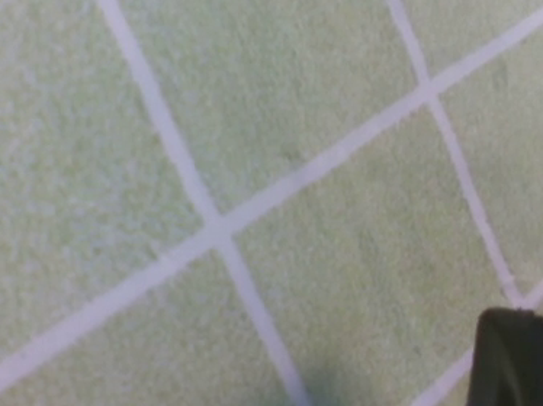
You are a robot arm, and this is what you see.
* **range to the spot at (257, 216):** 12 centimeters
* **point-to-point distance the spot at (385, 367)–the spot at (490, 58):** 6 centimeters
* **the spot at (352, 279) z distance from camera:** 13 centimeters
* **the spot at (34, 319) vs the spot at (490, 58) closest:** The spot at (34, 319)
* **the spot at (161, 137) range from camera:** 11 centimeters
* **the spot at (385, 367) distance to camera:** 13 centimeters
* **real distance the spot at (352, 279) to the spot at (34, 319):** 5 centimeters
